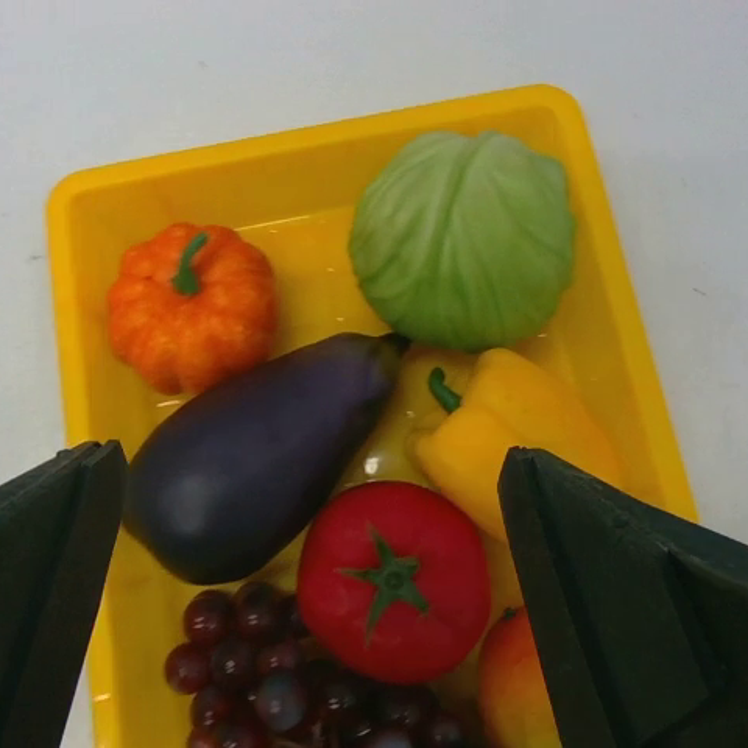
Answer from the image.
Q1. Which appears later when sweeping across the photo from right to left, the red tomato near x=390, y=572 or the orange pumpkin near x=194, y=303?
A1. the orange pumpkin

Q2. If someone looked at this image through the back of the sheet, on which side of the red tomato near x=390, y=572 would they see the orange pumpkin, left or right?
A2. right

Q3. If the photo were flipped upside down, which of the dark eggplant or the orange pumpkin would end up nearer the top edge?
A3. the dark eggplant

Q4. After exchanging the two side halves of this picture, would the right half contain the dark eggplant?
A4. yes

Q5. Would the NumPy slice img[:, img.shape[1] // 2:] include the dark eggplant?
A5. no

